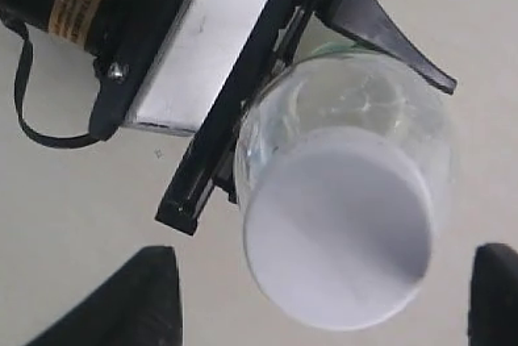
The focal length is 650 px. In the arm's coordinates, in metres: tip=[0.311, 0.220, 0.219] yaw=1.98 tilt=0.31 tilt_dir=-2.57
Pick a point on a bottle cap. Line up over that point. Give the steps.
Bottle cap: at (341, 233)
Spot straight below the gripper: (330, 265)
Gap right in the picture ≈ 0.003 m
Gap up in the picture ≈ 0.006 m
Picture right, in the arm's axes = (cos(yaw), sin(yaw)) = (cos(1.98), sin(1.98)) = (-0.398, 0.917)
Picture up, in the arm's axes = (-sin(yaw), cos(yaw)) = (-0.917, -0.398)
Move = gap right × picture right + gap up × picture up = 0.003 × (-0.398, 0.917) + 0.006 × (-0.917, -0.398) = (-0.007, 0.000) m
Goal = tip + move = (0.311, 0.220) + (-0.007, 0.000) = (0.304, 0.220) m
Distance to move = √((-0.007)² + 0.000²) = 0.007 m
Lined up before moving (within 0.02 m)? 0.007 < 0.02, so yes
